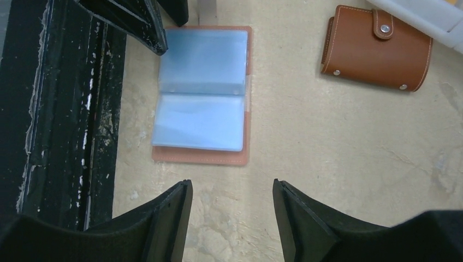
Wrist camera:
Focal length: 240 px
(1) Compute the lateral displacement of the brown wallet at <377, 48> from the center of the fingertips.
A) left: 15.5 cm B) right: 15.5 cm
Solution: B
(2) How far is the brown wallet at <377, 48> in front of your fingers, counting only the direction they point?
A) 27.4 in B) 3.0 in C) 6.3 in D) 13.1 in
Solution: C
